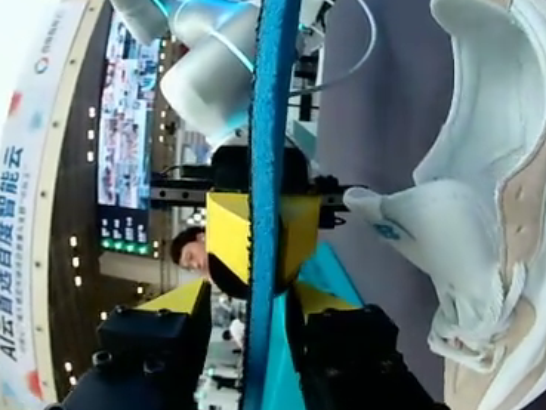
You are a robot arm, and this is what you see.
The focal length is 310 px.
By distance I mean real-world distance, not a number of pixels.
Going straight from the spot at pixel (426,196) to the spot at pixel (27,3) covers 789.2 cm.
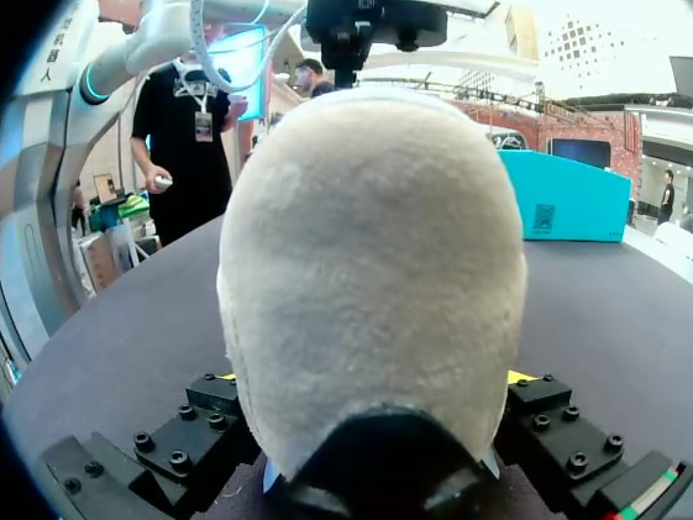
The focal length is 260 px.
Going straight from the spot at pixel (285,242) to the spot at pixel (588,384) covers 17.7 cm.
